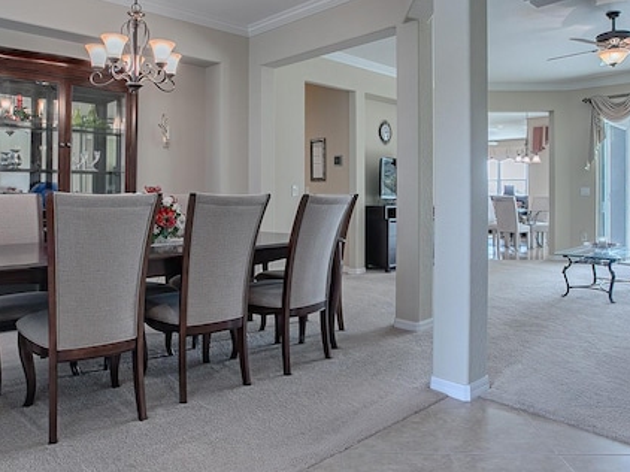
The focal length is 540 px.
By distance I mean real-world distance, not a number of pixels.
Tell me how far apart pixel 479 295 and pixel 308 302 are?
101cm

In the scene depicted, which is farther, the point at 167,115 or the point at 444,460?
the point at 167,115

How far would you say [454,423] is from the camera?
95.7 inches

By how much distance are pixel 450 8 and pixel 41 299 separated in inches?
102

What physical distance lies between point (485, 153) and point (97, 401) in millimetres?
2283

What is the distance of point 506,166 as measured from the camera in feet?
48.3

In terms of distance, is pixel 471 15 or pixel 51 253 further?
pixel 471 15

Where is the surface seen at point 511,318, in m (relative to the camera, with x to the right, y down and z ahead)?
(1.61, 0.68, 4.50)

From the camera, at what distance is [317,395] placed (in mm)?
2739

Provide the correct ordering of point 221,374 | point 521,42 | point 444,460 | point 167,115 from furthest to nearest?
point 521,42, point 167,115, point 221,374, point 444,460

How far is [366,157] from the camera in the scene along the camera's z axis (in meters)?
7.44

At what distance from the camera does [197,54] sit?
4.95 metres

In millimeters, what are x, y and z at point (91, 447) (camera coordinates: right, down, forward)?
(-885, 834, 2145)

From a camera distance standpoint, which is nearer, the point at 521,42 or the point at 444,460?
the point at 444,460

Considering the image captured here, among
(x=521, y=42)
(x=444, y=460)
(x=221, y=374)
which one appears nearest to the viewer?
(x=444, y=460)

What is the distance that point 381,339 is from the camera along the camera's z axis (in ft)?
12.5

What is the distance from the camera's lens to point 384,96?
7.06 metres

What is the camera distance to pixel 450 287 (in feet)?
8.89

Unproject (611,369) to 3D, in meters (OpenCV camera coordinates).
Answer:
(1.70, 0.76, 3.17)

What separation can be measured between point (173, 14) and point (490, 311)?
385 centimetres

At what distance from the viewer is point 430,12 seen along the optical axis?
3813 mm

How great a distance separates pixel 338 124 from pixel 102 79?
3383 millimetres

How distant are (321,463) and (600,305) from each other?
13.1 ft
